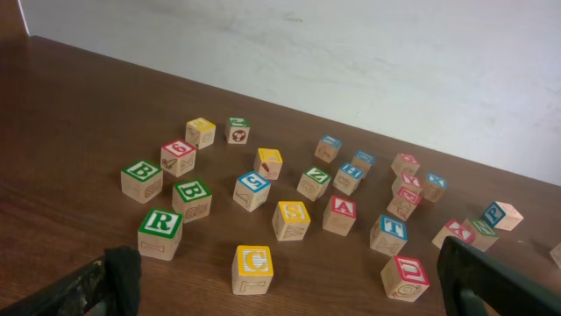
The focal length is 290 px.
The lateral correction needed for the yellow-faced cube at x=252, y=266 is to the left.
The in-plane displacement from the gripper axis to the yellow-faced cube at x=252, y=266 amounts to 24mm to the left and 114mm down.
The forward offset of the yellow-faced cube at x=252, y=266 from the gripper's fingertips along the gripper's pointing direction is 104mm.
